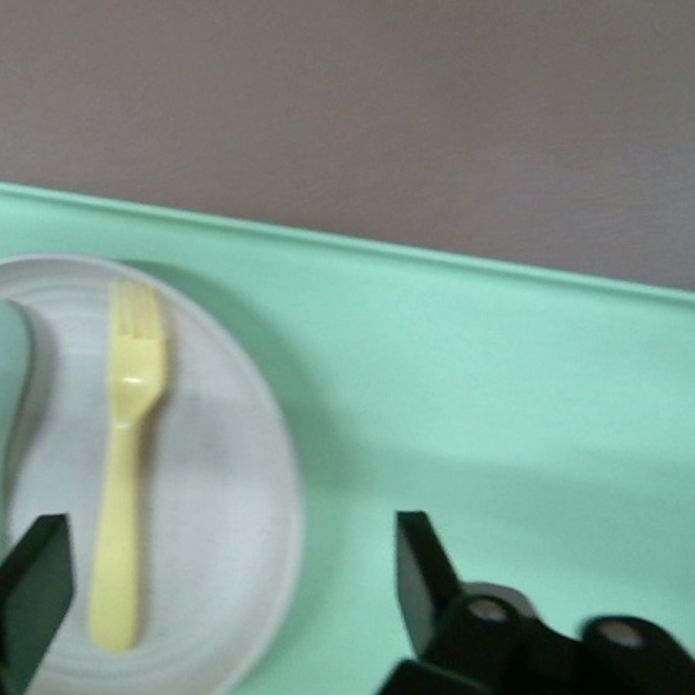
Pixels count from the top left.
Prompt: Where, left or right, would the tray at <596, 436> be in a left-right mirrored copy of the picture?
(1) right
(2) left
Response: 2

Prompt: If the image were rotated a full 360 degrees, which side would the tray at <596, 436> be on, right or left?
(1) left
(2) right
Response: 2

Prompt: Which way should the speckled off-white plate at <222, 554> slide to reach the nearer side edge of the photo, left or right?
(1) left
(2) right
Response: 1

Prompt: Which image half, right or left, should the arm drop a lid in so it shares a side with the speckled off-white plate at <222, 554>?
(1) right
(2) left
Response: 2

